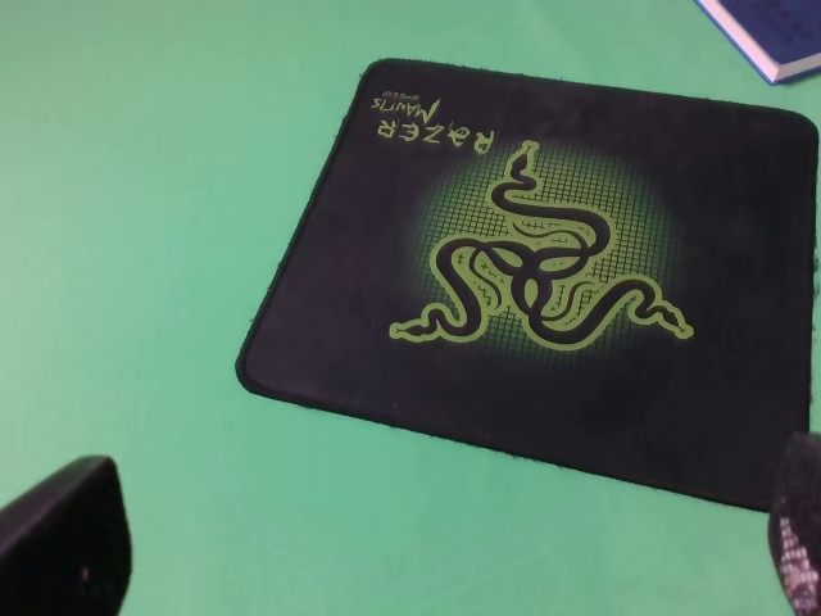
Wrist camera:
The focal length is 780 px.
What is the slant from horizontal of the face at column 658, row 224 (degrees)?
0 degrees

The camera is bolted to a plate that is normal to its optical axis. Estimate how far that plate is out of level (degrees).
31 degrees

